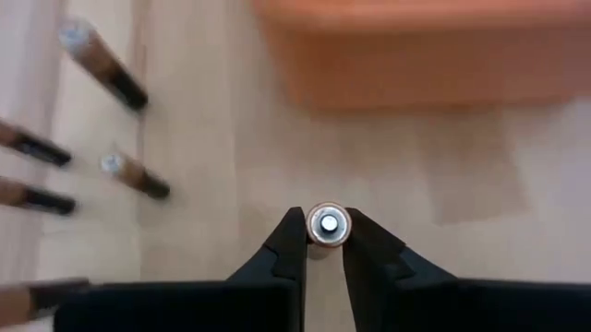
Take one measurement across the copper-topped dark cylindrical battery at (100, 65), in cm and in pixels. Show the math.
Actual size: about 1.2 cm
Opposite edges: (91, 74), (113, 56)
Apparent size = sqrt((113 - 91)^2 + (74 - 56)^2) = 28 px
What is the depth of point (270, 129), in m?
0.162
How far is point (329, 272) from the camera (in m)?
0.138
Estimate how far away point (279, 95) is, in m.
0.169
